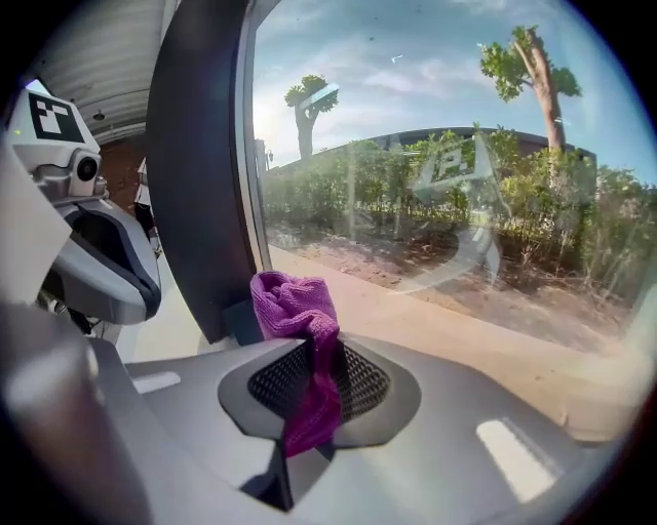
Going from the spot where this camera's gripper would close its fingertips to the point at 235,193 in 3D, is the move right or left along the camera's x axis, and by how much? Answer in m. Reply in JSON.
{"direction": "left", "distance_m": 0.122}

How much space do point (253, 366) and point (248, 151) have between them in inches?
9.90

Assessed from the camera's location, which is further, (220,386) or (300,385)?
(300,385)

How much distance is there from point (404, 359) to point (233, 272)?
24.4 cm

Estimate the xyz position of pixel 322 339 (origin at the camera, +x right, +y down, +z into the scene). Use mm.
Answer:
(-2, 52, 90)

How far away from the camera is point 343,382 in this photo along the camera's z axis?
0.283ft

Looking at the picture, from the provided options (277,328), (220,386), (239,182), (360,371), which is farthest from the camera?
(239,182)

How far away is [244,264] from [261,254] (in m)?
0.03

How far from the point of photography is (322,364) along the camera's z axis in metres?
0.09

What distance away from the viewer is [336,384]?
0.308 ft

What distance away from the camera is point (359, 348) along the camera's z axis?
0.253 feet

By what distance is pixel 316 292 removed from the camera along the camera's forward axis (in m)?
0.11

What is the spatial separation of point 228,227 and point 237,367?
20.2cm

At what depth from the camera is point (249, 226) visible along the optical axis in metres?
0.22

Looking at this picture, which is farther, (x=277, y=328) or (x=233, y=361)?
(x=277, y=328)

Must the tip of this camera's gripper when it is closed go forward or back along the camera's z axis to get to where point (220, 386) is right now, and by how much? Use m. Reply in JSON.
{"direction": "back", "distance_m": 0.065}

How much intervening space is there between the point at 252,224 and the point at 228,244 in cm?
4.7

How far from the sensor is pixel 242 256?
22.7cm

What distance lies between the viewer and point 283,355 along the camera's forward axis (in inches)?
2.84

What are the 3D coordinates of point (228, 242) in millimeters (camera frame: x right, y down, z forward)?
(-145, -21, 207)

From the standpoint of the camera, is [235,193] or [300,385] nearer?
[300,385]

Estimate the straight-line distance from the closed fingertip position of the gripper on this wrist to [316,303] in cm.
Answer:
2.0

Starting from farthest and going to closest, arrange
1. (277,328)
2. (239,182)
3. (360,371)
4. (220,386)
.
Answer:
(239,182), (277,328), (360,371), (220,386)

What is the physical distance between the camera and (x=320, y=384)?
0.309 ft

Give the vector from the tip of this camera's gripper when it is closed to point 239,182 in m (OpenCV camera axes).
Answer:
(-0.116, -0.159, 0.085)

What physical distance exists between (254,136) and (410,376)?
0.979ft

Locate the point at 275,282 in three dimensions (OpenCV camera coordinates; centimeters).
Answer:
(-4.2, 2.2, 12.5)
